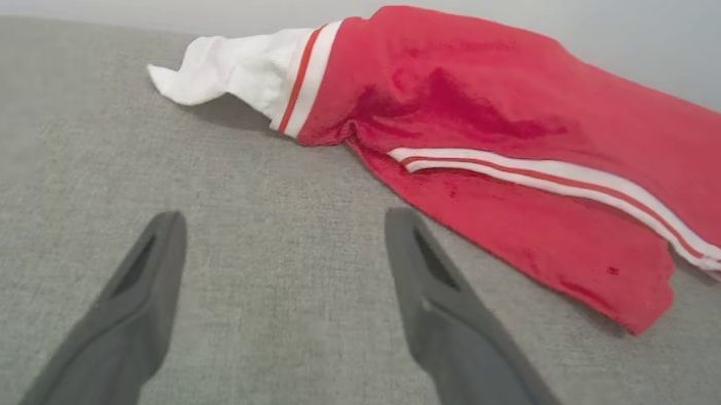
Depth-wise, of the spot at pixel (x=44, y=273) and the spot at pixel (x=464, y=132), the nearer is the spot at pixel (x=44, y=273).
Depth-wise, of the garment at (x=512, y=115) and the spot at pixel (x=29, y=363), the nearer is the spot at pixel (x=29, y=363).
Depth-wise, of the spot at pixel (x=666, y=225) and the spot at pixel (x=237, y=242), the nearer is the spot at pixel (x=237, y=242).
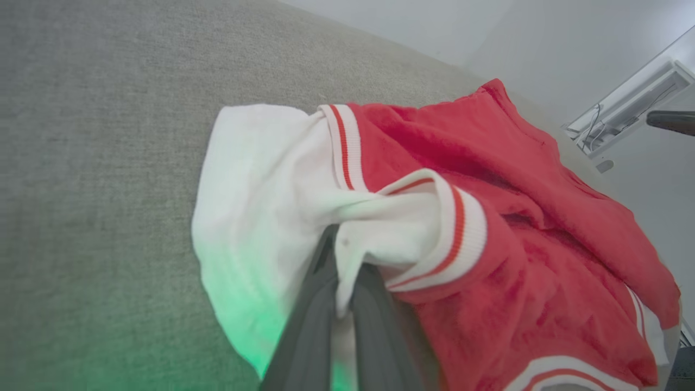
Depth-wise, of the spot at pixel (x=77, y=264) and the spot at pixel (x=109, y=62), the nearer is the spot at pixel (x=77, y=264).
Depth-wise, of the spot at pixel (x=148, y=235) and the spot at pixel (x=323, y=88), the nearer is the spot at pixel (x=148, y=235).
